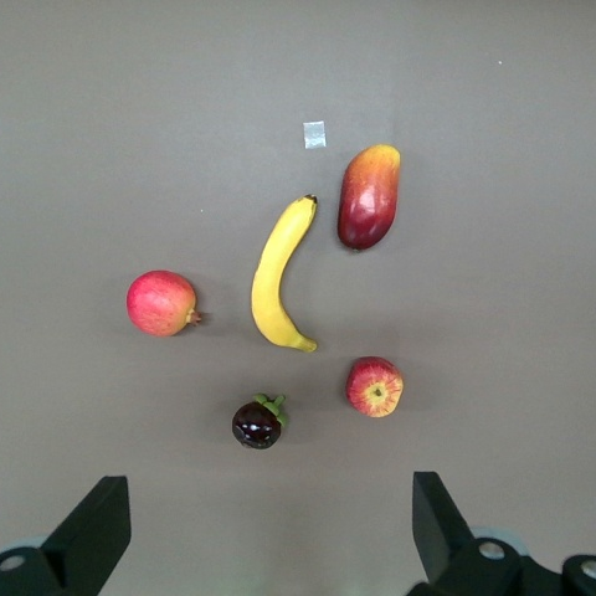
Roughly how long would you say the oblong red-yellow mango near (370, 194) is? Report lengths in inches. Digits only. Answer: 4.5
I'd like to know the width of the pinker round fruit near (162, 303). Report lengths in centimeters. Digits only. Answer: 7.7
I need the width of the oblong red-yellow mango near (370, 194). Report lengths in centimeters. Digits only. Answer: 6.5
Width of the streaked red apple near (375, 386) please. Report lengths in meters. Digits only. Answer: 0.063
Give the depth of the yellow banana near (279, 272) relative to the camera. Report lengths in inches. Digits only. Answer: 22.4
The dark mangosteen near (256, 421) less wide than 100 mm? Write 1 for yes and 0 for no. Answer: 1
